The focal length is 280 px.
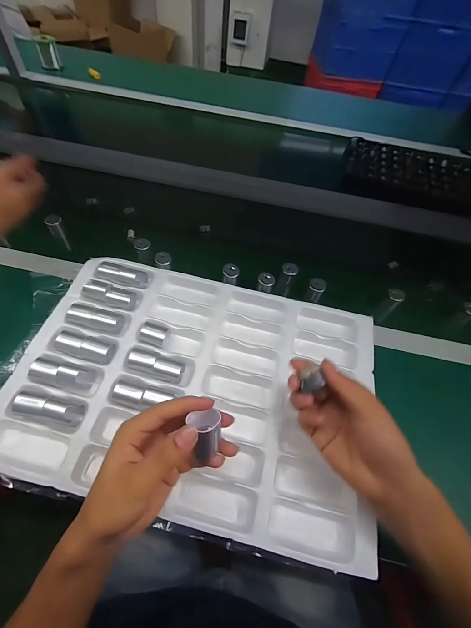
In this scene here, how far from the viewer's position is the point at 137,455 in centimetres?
23.9

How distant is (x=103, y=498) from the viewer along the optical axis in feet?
0.71

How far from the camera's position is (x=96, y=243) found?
0.63 m

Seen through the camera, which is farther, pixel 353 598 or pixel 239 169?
pixel 239 169

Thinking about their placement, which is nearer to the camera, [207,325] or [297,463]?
[297,463]

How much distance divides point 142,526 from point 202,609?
0.21 meters

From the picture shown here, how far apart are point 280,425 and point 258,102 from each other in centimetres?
241.0

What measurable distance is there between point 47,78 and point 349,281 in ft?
3.88

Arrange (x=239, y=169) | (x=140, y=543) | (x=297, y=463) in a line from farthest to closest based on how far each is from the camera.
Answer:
(x=239, y=169) > (x=140, y=543) > (x=297, y=463)

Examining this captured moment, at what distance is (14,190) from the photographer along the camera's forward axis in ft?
1.30

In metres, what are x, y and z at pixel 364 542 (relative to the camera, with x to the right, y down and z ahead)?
(0.134, 0.240, 0.293)

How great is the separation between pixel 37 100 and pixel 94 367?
3.783 ft

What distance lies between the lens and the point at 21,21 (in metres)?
1.25

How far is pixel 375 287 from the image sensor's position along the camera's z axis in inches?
22.46

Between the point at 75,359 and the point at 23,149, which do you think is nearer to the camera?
the point at 75,359

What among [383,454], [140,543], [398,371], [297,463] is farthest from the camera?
[398,371]

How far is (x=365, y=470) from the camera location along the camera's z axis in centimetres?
26.7

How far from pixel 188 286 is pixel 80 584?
366 mm

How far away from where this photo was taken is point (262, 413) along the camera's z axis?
357 millimetres

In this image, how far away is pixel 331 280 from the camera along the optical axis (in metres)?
0.65

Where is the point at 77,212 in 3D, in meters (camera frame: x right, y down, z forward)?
(-0.343, -0.217, 0.609)

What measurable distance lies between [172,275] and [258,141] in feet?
6.47

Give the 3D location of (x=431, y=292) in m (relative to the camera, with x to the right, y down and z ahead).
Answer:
(0.401, -0.042, 0.610)
